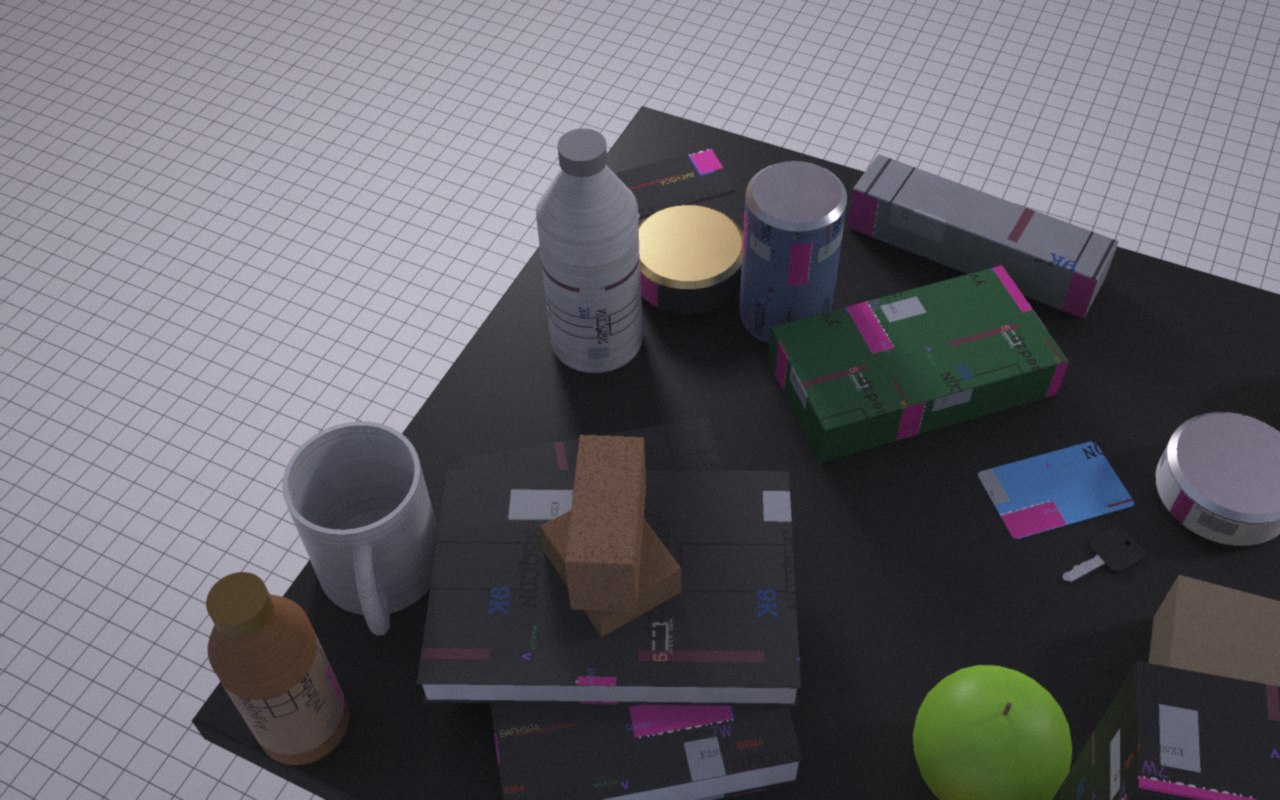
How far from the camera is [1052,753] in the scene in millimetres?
668

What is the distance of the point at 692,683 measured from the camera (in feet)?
2.32

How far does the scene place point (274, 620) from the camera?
2.159 ft

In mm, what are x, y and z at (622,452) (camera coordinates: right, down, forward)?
(-10, 29, 706)

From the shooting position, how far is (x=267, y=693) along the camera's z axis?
2.201ft

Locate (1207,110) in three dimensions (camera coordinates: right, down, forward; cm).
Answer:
(95.6, -48.8, 219.1)

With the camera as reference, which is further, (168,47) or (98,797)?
(168,47)

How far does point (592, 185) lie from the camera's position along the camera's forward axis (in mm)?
802

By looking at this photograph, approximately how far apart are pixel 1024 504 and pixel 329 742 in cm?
45.4

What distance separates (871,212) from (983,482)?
23.5 centimetres

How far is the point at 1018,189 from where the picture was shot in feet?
6.84

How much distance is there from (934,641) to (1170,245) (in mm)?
1429

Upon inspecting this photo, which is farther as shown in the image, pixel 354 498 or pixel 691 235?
pixel 691 235

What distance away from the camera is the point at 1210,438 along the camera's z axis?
2.707 ft

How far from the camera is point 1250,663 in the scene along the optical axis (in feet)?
2.33

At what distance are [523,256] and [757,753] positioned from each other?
1.40 m

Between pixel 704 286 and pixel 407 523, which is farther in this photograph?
pixel 704 286
